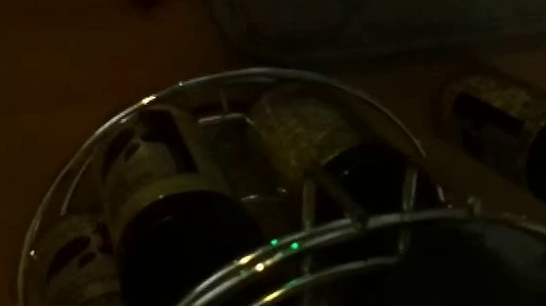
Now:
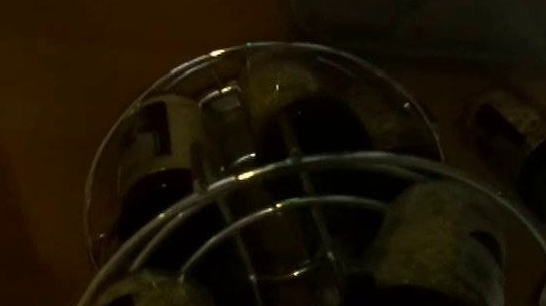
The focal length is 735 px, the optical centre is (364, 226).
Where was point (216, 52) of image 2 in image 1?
[147, 99]
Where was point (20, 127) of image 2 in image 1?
out of view
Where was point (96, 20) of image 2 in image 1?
out of view
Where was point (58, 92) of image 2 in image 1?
out of view
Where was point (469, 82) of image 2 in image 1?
[438, 71]
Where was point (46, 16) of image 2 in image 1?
out of view
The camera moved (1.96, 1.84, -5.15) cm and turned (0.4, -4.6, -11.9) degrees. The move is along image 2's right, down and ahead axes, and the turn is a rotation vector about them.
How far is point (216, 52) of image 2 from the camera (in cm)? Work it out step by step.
In image 1: (147, 99)
Lens distortion: small
With the camera's turn undone = (147, 99) rotated by (-0.4, 4.6, 11.9) degrees = (239, 71)
Parallax in x = 239 − 216 = 23 px
Pixels from centre = 239 − 364 = -125 px
Depth = (focal length × move right − pixels from centre × move ahead) / parallax = (735 × 1.96 − (-125) × (-5.15)) / 23 = (1440.6 − 643.75) / 23 = 796.85 / 23 = 34.6 cm
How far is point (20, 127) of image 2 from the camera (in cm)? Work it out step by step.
In image 1: out of view, so can't triangulate
Depth by eye ≈ 34.9 cm
